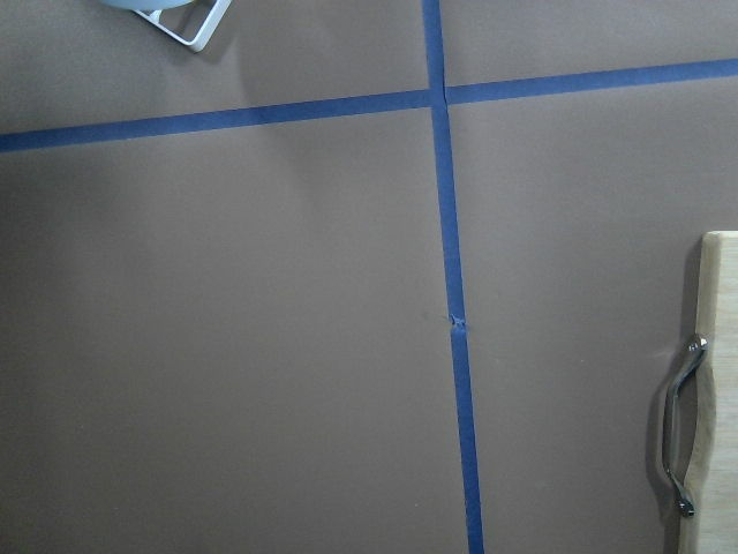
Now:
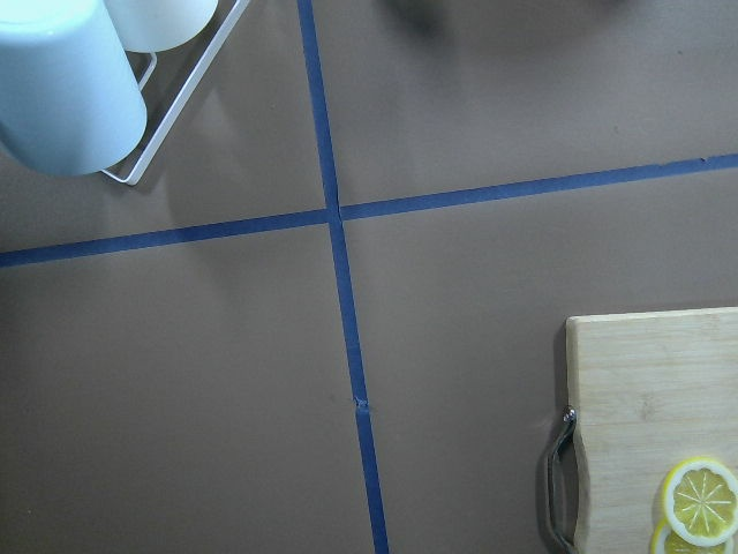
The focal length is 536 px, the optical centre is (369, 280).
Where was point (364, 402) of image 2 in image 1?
[462, 321]
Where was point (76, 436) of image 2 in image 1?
[133, 347]
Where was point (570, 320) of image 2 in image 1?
[710, 235]
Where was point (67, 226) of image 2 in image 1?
[119, 100]
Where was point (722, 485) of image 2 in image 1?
out of view
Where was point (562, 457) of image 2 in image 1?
[681, 390]
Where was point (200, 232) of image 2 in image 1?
[277, 113]
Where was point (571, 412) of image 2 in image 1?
[702, 341]
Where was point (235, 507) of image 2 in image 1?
[311, 431]
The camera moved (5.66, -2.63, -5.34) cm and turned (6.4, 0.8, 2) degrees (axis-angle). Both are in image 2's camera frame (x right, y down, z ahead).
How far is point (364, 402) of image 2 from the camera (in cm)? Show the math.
In image 1: (462, 321)
Lens distortion: small
Without the rotation = (462, 321) rotated by (-6.4, -0.8, -2) degrees = (458, 379)
Shift in x = 458 - 364 = 94 px
Pixels from centre = 458 - 369 = 89 px
Depth = (focal length * move right - pixels from centre * move ahead) / shift = (536 * 5.66 - 89 * (-5.34)) / 94 = (3033.76 - (-475.26)) / 94 = 3509.02 / 94 = 37.3 cm
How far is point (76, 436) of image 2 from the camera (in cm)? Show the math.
In image 1: (133, 347)
Lens distortion: small
Without the rotation = (133, 347) rotated by (-6.4, -0.8, -2) degrees = (122, 418)
Shift in x = 122 - 76 = 46 px
Pixels from centre = 122 - 369 = -247 px
Depth = (focal length * move right - pixels from centre * move ahead) / shift = (536 * 5.66 - (-247) * (-5.34)) / 46 = (3033.76 - 1318.98) / 46 = 1714.78 / 46 = 37.3 cm
